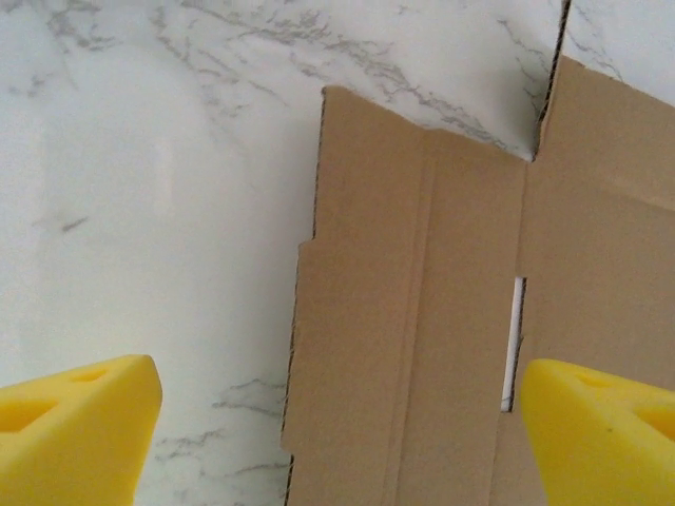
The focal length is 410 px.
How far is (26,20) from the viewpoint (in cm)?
10.7

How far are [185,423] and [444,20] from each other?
0.172 metres

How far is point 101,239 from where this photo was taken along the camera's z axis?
4.46 inches

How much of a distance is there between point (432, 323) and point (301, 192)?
0.071m

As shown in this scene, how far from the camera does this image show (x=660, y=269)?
0.723ft

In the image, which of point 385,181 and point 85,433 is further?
point 385,181

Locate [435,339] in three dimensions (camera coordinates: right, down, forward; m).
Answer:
(0.038, 0.034, 0.159)

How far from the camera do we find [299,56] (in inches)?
5.39

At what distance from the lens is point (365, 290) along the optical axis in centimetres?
14.6

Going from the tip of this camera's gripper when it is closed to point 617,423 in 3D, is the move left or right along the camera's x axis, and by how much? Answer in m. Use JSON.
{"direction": "right", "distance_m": 0.043}

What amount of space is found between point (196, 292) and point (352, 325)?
54 millimetres

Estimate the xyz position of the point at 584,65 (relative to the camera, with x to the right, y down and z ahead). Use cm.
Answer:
(11.9, -8.9, 19.5)

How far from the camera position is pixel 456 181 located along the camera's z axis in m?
0.163

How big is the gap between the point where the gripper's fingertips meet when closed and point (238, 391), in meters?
0.048

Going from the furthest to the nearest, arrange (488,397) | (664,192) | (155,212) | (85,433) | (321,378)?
1. (664,192)
2. (488,397)
3. (321,378)
4. (155,212)
5. (85,433)

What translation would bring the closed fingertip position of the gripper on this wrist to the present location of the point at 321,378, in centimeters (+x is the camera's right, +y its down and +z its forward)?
(-0.6, 1.3, 4.4)

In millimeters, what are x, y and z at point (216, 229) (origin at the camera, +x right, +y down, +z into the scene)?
(-36, -7, 126)

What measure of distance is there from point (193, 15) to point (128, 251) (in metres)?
0.073

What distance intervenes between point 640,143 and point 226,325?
22.5cm

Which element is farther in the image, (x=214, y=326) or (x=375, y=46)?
(x=375, y=46)

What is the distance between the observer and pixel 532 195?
0.181 metres

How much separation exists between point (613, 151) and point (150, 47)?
0.211m

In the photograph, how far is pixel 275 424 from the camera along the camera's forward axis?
134 millimetres

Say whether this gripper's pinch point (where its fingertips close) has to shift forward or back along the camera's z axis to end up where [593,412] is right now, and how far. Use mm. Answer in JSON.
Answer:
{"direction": "back", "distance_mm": 26}

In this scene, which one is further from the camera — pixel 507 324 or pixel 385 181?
pixel 507 324

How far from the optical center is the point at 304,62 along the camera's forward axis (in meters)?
0.138

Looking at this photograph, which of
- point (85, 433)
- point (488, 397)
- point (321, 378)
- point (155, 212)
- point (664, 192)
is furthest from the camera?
point (664, 192)
